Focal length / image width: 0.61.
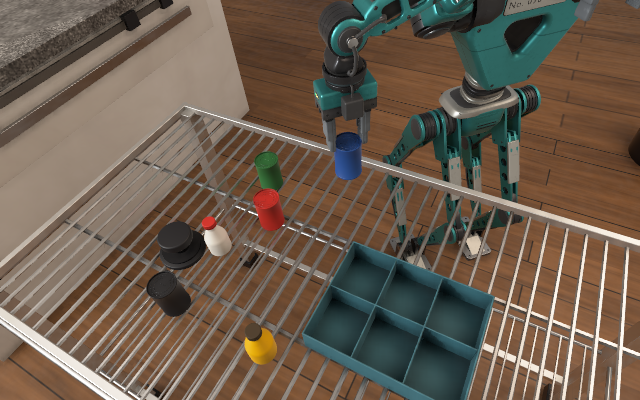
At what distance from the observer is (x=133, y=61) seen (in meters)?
1.669

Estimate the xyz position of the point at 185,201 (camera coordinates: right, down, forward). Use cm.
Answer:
(-70.4, 0.8, 206.9)

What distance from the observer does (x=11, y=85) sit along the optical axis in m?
1.299

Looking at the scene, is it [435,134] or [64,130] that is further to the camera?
[64,130]

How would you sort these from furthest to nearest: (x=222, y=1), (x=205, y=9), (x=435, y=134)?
(x=222, y=1) → (x=205, y=9) → (x=435, y=134)

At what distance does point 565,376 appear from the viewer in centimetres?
62.2

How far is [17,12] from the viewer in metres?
1.500

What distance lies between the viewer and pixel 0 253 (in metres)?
1.443

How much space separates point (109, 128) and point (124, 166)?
30.91 inches

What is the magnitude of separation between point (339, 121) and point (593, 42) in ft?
6.189

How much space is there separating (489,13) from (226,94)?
1717mm

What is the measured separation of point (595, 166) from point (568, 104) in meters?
0.509

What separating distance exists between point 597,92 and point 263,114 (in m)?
2.025

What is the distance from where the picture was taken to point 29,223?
1.502 meters

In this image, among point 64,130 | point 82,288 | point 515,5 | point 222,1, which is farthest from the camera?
point 222,1

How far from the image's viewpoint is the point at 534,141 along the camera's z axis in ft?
7.045

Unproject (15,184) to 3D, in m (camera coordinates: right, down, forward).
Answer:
(-1.088, -0.055, 1.412)

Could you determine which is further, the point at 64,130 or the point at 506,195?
the point at 64,130

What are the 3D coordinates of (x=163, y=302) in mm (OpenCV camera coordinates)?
(-275, 180, 694)

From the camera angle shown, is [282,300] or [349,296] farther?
[282,300]

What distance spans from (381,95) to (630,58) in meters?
1.638

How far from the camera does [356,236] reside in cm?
184.3

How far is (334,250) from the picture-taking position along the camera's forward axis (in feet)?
5.918
